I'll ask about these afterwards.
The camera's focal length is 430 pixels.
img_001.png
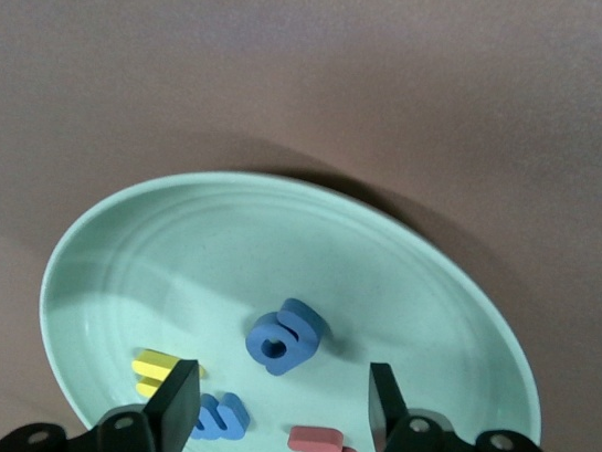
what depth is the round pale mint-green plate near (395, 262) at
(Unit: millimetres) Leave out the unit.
149
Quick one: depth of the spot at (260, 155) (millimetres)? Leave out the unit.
151
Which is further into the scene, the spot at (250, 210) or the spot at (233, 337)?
spot at (233, 337)
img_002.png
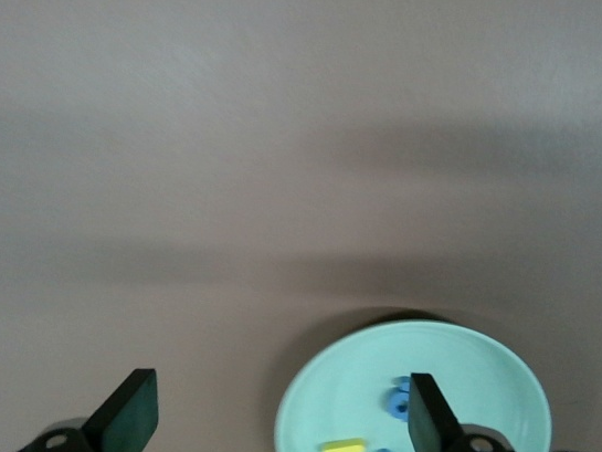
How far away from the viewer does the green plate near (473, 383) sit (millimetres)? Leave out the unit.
321
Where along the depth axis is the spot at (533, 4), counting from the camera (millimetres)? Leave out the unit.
258
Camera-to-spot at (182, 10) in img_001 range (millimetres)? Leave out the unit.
137
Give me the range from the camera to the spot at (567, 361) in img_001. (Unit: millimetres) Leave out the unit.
154
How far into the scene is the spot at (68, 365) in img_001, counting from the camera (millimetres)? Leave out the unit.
195
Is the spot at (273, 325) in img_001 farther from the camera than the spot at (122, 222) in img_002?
No.
